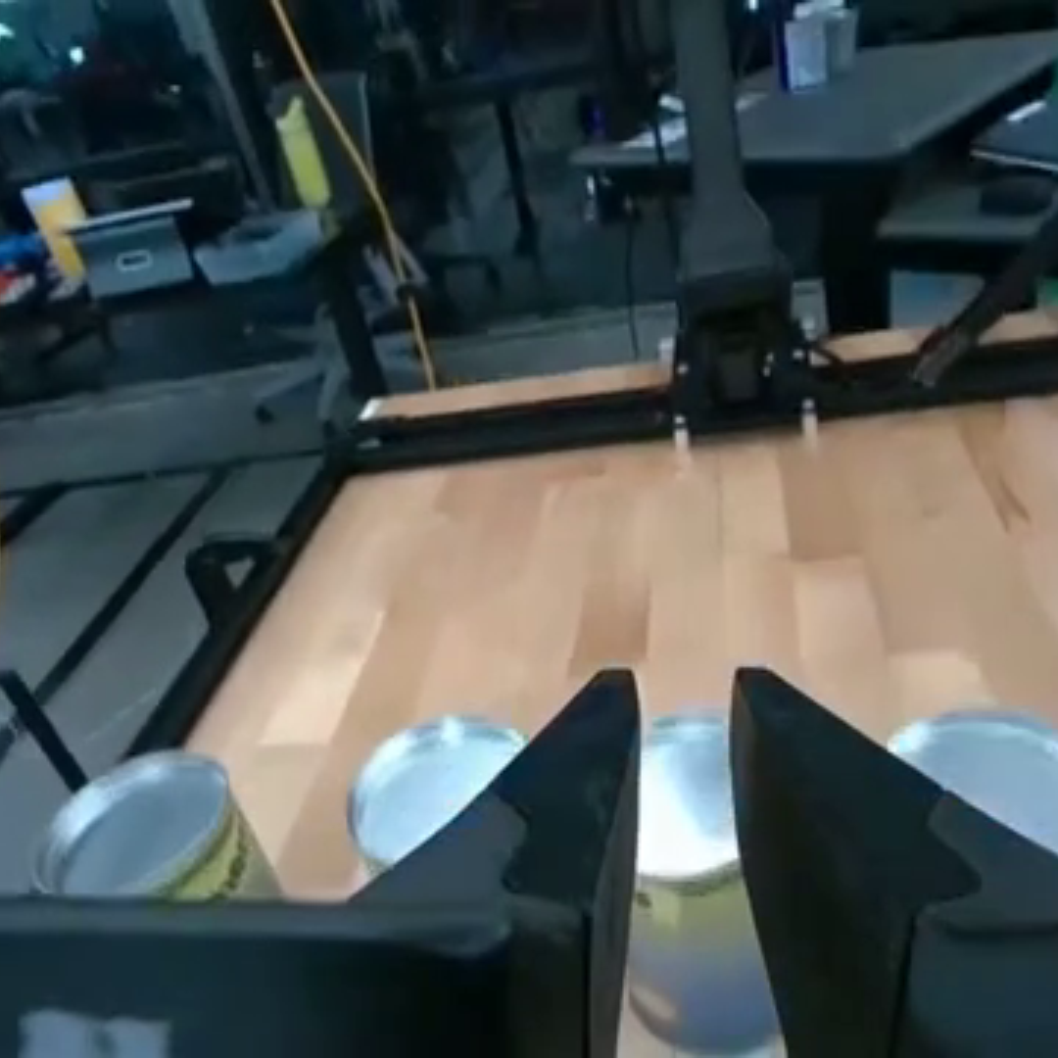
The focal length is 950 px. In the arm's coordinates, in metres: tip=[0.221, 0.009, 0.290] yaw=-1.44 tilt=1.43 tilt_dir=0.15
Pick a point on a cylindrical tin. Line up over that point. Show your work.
Cylindrical tin: pixel (148, 836)
Going straight down, the gripper lands: below the image
Gap right in the image: about -0.186 m
Gap up in the image: about 0.150 m
Image right, in the arm's axes = (cos(yaw), sin(yaw)) = (cos(-1.44), sin(-1.44)) = (0.130, -0.991)
Image up, in the arm's axes = (-sin(yaw), cos(yaw)) = (0.991, 0.130)
Move = gap right * image right + gap up * image up = -0.186 * (0.130, -0.991) + 0.150 * (0.991, 0.130) = (0.124, 0.204) m
Goal = tip + move = (0.221, 0.009) + (0.124, 0.204) = (0.345, 0.213) m
Length of the move = sqrt(0.124^2 + 0.204^2) = 0.239 m
Lined up before the move (within 0.02 m)? 0.239 >= 0.02, so no
